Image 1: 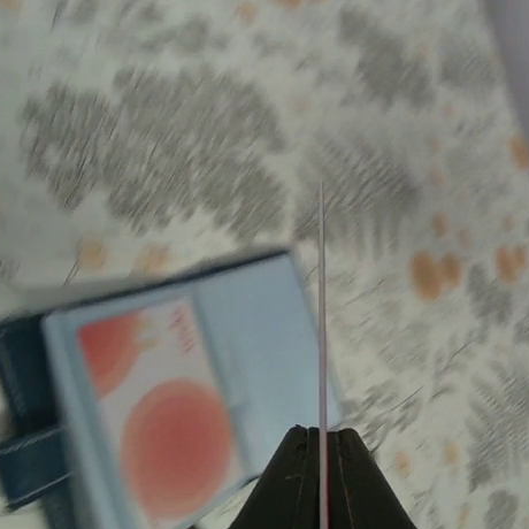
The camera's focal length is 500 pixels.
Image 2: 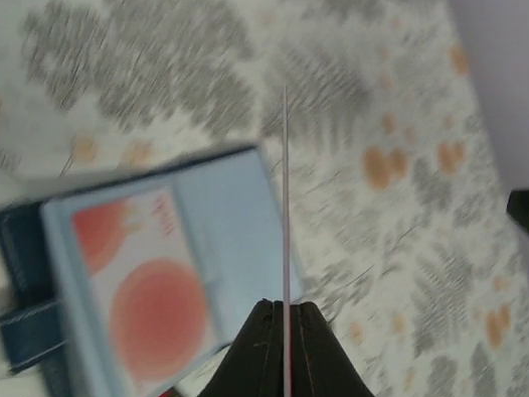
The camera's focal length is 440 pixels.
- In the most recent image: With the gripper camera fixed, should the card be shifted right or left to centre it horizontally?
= right
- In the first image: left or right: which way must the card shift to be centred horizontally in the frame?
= right
